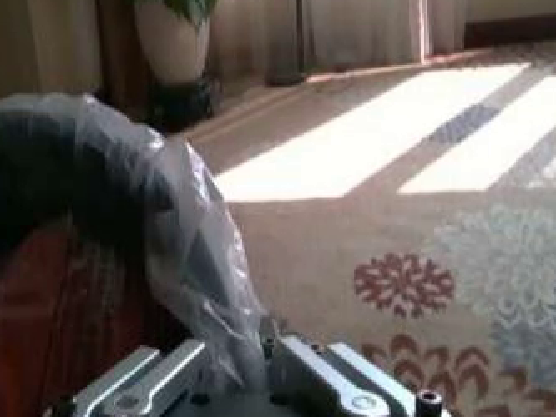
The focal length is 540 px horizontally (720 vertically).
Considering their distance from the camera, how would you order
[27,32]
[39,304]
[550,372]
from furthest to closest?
[27,32] > [550,372] > [39,304]

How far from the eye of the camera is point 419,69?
2631 mm

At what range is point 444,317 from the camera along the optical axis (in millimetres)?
1169

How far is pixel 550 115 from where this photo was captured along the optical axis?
2.01 m

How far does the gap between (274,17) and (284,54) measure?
15.1cm

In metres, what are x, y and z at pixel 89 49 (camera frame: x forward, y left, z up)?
(2.448, 0.891, 0.565)

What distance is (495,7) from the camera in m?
2.77

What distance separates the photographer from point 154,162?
0.719 ft

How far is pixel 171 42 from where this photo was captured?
7.050ft

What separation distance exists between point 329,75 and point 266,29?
1.292 ft

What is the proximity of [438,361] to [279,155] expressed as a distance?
0.96 m

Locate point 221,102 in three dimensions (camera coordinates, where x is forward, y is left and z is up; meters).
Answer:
(2.525, 0.270, 0.373)

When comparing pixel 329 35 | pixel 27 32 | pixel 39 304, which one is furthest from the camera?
pixel 329 35

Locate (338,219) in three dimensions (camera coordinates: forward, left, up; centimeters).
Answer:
(153.3, -15.7, -2.0)

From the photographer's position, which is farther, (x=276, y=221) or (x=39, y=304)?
(x=276, y=221)

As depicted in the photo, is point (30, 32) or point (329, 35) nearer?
point (30, 32)

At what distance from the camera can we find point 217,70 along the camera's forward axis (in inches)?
113.60

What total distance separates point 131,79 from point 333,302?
174.3cm

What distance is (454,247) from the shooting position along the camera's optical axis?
54.31 inches

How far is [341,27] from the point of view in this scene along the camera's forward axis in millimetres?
2760

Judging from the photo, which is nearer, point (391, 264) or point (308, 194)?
point (391, 264)

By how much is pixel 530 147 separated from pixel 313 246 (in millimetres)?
815

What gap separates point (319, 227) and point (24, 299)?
4.345 ft
